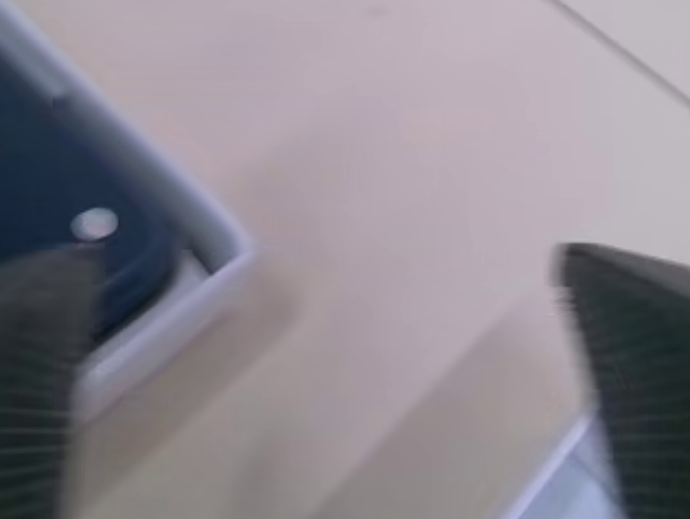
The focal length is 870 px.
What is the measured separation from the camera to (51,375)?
0.084m

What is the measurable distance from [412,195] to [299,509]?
0.078 metres

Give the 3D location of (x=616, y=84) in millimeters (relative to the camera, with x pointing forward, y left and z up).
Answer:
(242, -73, 48)

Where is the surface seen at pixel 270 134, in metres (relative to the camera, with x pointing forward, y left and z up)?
(0.198, 0.017, 0.029)

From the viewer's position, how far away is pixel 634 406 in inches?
3.45

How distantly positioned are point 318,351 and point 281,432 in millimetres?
18

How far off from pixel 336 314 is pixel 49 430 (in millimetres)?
95

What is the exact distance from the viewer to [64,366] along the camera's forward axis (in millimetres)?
87

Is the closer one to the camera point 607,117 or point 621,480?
point 621,480

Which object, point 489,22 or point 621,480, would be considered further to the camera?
point 489,22

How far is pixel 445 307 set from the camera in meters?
0.181

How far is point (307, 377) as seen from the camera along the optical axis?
0.165 m

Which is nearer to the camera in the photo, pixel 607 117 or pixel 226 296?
pixel 226 296

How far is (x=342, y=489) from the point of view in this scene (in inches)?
6.11

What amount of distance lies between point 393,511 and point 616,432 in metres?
0.072

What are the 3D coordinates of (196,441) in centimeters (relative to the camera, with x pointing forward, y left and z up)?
(15.3, 2.7, -3.2)

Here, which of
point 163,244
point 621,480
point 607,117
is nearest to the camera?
point 621,480

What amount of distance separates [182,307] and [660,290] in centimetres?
8.9

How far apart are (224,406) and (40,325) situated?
79mm

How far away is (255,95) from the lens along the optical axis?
0.204 metres

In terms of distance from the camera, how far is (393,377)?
169 mm

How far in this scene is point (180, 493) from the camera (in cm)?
14.7

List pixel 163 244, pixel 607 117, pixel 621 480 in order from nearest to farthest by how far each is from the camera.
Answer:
pixel 621 480, pixel 163 244, pixel 607 117
